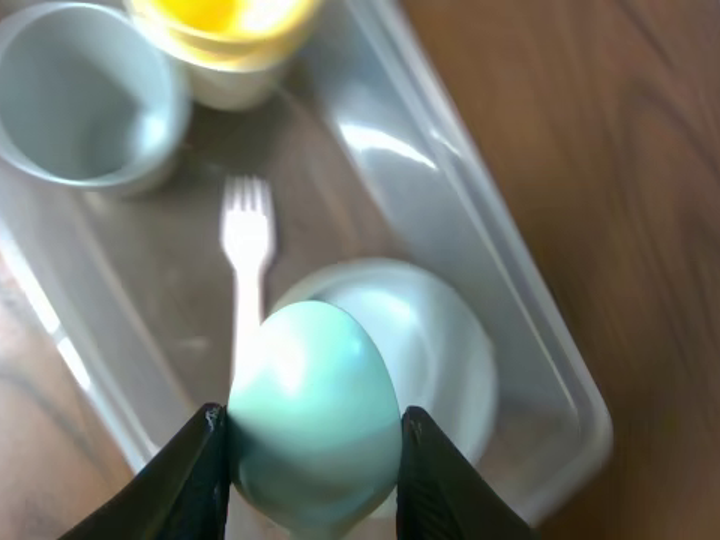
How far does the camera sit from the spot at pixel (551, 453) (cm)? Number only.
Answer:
33.9
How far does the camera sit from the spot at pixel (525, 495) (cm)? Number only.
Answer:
33.2
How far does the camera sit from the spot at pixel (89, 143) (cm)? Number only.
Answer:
25.4
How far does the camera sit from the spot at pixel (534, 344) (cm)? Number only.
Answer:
33.9
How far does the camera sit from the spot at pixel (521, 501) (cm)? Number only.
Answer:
33.1
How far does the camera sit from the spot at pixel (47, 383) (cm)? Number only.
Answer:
25.3
